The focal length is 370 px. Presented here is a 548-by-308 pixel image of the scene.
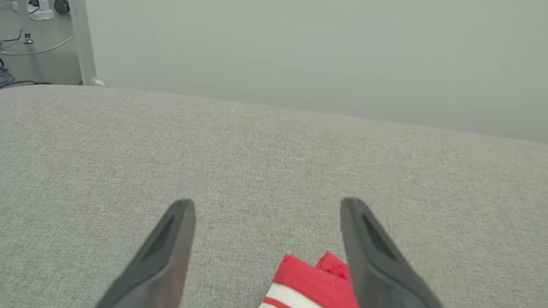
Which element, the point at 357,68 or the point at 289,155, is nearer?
the point at 289,155

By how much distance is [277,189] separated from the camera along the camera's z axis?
0.297 meters

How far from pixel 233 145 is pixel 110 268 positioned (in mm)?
162

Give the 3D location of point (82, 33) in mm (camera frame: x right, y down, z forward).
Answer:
(-331, -210, 638)

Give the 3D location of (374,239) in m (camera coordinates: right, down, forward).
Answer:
(0.024, 0.020, 0.088)

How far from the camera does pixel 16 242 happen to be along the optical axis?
8.84 inches

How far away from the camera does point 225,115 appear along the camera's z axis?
0.402m

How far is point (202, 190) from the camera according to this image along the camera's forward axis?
28.5 centimetres

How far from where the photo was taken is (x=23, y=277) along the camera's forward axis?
20.4cm

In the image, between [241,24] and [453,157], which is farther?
[241,24]

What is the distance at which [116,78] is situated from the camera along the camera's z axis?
68.6 cm

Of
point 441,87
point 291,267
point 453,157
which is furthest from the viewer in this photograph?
point 441,87

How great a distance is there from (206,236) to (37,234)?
4.39 inches

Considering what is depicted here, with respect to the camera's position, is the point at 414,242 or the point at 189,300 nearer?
the point at 189,300

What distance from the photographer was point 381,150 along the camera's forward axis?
376 millimetres

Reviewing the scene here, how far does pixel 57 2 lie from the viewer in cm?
171.1

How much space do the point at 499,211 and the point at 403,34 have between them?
38.2 cm

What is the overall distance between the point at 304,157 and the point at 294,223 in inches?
3.53

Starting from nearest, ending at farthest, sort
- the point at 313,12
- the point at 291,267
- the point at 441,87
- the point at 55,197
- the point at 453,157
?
the point at 291,267
the point at 55,197
the point at 453,157
the point at 313,12
the point at 441,87

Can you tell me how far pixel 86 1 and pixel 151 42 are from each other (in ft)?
0.394

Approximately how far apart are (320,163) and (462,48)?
16.69 inches

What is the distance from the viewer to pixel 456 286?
0.242 meters

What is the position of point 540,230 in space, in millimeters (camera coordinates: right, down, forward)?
(215, 62, 303)
